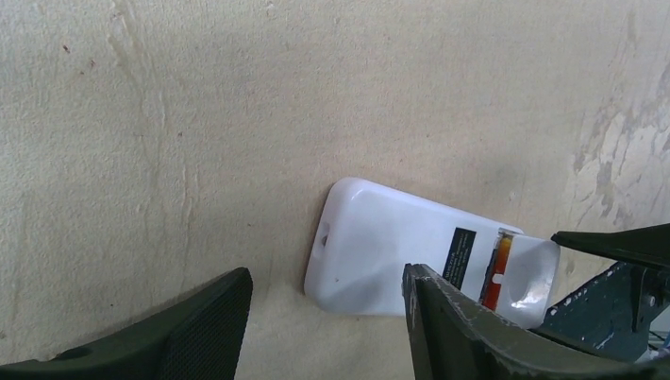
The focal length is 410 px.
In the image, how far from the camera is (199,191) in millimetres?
138

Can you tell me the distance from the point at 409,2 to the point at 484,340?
0.477ft

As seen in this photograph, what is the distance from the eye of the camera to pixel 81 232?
0.396 ft

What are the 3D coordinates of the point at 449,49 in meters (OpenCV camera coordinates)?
(0.054, -0.066, 0.191)

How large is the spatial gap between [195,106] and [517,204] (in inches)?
7.68

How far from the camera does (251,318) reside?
15.5cm

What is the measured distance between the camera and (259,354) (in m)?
0.160

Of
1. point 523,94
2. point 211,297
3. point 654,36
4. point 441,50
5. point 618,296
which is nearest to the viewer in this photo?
point 211,297

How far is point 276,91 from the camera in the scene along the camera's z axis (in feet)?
0.483

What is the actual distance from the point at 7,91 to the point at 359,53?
0.113 meters

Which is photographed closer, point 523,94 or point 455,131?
point 455,131

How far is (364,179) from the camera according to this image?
15.8 centimetres

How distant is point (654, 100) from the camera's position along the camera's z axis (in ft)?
1.091

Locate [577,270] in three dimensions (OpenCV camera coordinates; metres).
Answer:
(0.190, 0.063, 0.305)

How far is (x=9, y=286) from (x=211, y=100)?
0.077 meters

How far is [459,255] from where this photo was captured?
191mm

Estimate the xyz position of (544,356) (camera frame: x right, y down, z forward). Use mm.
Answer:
(36, 29, 67)

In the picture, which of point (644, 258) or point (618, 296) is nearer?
point (644, 258)

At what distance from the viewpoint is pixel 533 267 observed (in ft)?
0.669

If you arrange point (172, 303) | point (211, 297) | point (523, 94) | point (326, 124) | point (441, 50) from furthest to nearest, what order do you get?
1. point (523, 94)
2. point (441, 50)
3. point (326, 124)
4. point (172, 303)
5. point (211, 297)

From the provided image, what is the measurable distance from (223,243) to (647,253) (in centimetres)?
16.1

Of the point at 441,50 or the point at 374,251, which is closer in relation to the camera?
the point at 374,251

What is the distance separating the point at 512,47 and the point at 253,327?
19.2cm
